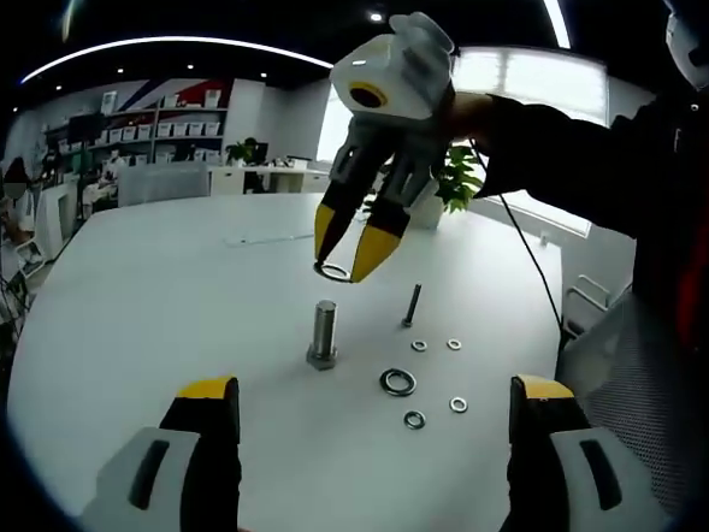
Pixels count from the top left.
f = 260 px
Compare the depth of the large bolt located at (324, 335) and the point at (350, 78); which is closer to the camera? The point at (350, 78)
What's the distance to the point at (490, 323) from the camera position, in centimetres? Roughly 36.0 centimetres
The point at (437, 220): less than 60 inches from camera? Yes
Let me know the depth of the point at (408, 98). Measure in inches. Roughly 5.1 inches
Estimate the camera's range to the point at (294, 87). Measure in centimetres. Roughly 439.0 centimetres
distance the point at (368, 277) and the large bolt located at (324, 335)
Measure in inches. Roughly 9.3 inches
